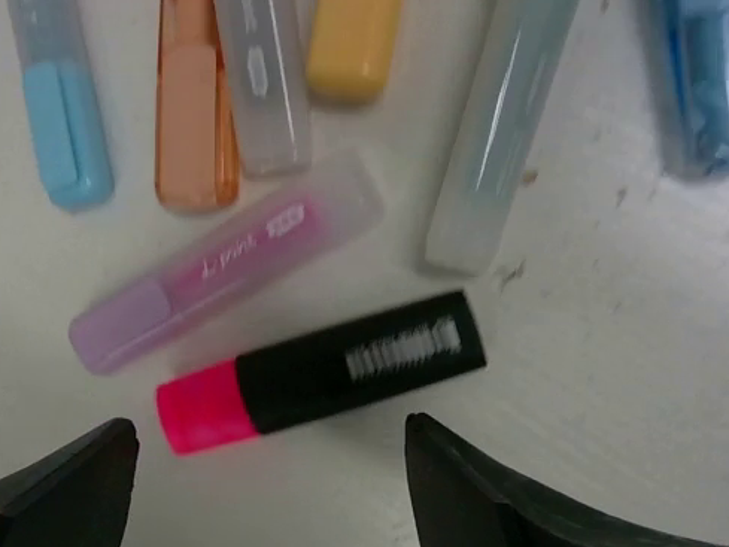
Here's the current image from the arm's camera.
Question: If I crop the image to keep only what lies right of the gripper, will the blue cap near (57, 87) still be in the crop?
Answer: no

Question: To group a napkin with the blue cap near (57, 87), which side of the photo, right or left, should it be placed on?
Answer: left

